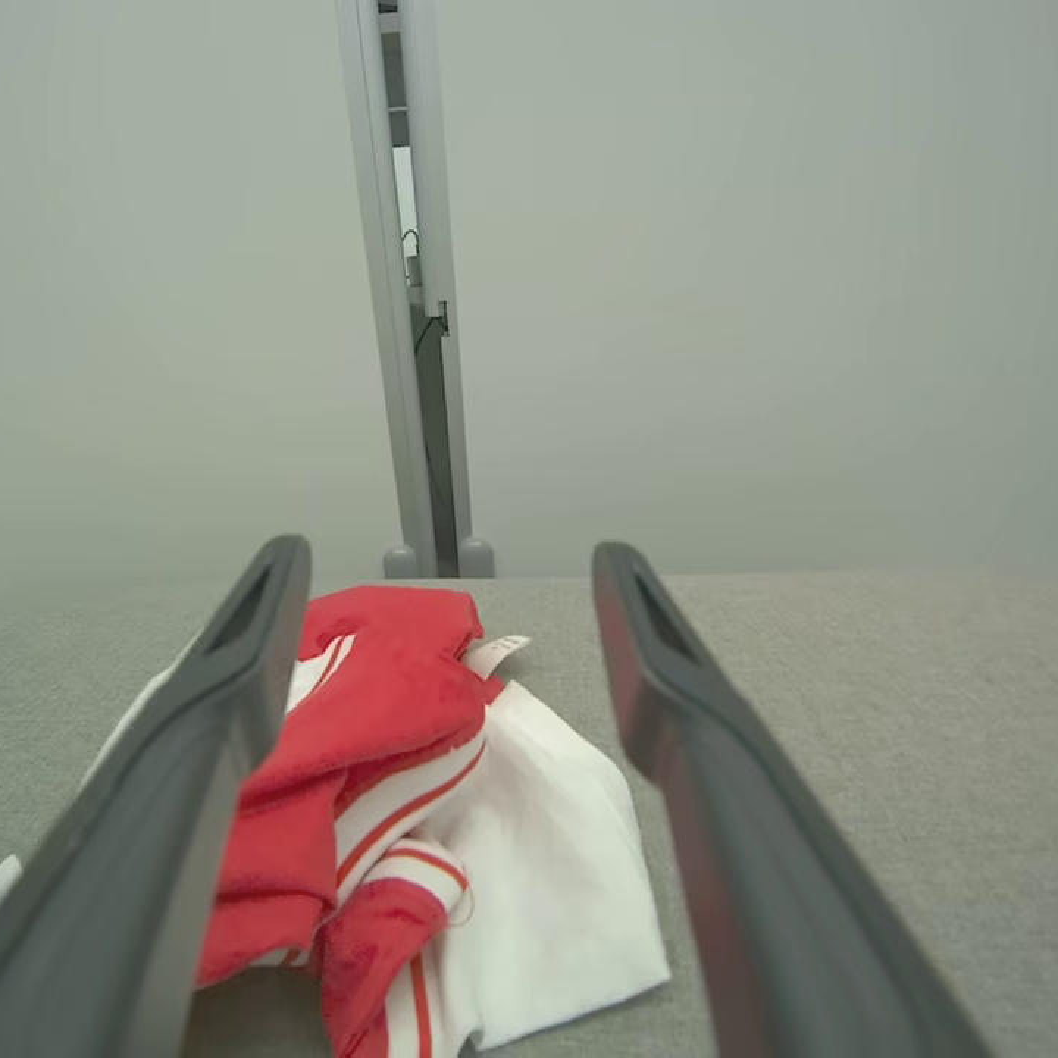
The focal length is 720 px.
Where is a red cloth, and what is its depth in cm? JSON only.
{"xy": [381, 736], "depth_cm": 21.0}
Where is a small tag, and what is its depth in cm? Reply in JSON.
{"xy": [492, 648], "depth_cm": 34.4}
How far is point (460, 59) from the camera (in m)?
0.622
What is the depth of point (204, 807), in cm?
7.2
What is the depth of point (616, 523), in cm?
77.2
